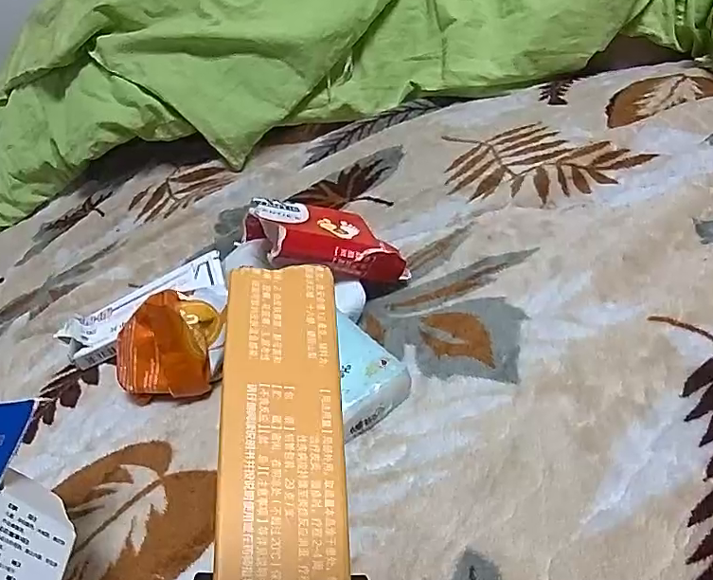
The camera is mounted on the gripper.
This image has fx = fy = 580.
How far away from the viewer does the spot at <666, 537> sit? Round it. 16 cm
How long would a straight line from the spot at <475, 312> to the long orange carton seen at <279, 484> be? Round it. 21 cm
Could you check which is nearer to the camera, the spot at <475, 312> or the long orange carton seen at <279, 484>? The long orange carton seen at <279, 484>
